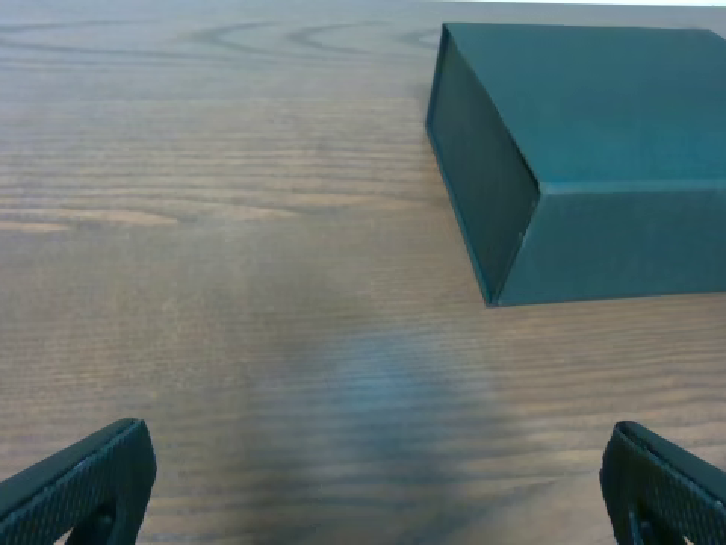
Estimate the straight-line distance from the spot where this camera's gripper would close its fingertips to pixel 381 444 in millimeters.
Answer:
133

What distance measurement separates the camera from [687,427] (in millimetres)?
236

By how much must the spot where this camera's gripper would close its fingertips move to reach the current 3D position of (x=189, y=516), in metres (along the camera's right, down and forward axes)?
(-0.071, 0.064, 0.102)

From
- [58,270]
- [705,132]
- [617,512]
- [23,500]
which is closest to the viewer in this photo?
[23,500]

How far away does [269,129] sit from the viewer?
374mm

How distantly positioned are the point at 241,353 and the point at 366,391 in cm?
6.6

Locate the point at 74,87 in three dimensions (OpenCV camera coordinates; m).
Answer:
(-0.230, -0.148, 0.395)

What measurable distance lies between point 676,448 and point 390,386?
0.549 feet

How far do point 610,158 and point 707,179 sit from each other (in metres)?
0.045

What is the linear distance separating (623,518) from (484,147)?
0.213 m

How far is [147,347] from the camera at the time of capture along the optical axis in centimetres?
24.5

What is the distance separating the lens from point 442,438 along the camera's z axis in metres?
0.225

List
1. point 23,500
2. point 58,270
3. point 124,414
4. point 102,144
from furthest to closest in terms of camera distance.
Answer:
point 102,144 → point 58,270 → point 124,414 → point 23,500

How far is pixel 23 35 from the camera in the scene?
44.5 cm

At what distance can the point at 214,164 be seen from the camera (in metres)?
0.342

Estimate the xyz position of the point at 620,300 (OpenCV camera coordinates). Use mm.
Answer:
(153, 17, 286)

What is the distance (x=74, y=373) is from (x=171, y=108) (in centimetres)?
23.0

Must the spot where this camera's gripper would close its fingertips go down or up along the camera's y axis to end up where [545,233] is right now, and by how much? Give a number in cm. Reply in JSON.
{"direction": "up", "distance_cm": 5.2}

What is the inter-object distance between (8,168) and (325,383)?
26.2cm

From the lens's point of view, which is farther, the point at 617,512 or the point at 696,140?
the point at 696,140

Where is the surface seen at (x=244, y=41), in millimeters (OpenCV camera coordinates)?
(-112, -217, 464)

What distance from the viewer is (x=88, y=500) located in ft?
0.252

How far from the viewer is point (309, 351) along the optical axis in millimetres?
250

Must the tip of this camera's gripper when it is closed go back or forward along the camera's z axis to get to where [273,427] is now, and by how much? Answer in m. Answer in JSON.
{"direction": "forward", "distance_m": 0.128}

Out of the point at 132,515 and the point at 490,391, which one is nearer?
the point at 132,515

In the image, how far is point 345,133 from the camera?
0.376 metres

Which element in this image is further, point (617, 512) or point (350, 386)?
point (350, 386)
